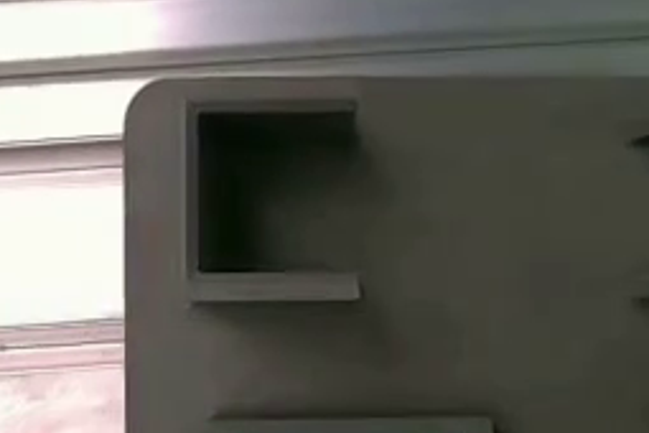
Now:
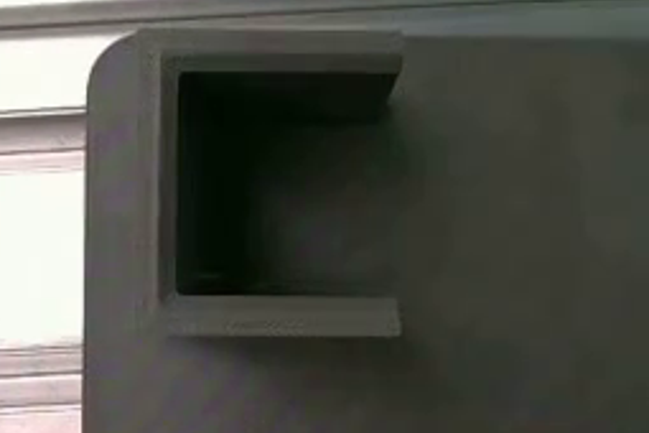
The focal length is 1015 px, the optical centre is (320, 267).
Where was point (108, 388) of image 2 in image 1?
[145, 348]
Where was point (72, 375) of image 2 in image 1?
[117, 343]
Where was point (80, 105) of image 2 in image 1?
[119, 134]
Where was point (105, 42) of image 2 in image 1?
[137, 85]
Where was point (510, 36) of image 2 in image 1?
[450, 76]
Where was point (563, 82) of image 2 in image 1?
[491, 110]
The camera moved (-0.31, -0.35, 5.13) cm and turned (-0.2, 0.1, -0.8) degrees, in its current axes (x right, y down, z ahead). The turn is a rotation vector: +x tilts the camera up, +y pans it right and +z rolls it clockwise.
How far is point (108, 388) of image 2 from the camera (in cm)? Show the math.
Match in image 1: (145, 348)
Lens distortion: small
Without the rotation = (145, 348) rotated by (0.2, -0.1, 0.8) degrees = (142, 342)
Shift in y = 342 − 388 = -46 px
Pixels from centre = 342 − 267 = 75 px
Depth = (focal length × move down − pixels from centre × move ahead) / shift = (1015 × (-0.35) − 75 × 5.13) / (-46) = (-355.25 − 384.75) / (-46) = -740 / (-46) = 16.1 cm
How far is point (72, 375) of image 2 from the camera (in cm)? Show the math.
Match in image 1: (117, 343)
Lens distortion: small
Without the rotation = (117, 343) rotated by (0.2, -0.1, 0.8) degrees = (114, 337)
Shift in x = 114 − 72 = 42 px
Pixels from centre = 114 − 320 = -206 px
Depth = (focal length × move right − pixels from centre × move ahead) / shift = (1015 × (-0.31) − (-206) × 5.13) / 42 = (-314.65 − (-1056.78)) / 42 = 742.13 / 42 = 17.7 cm
